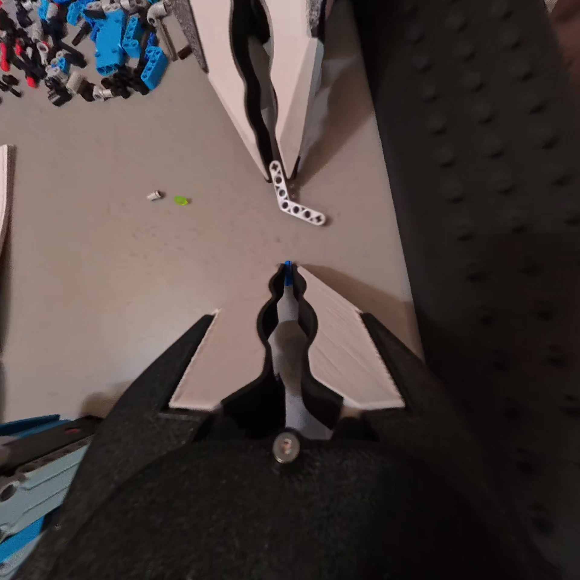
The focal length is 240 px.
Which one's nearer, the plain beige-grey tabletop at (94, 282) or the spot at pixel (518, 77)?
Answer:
spot at pixel (518, 77)
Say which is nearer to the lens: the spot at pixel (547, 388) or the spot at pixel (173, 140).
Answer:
spot at pixel (547, 388)
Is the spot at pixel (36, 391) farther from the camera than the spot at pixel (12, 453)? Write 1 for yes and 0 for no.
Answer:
1
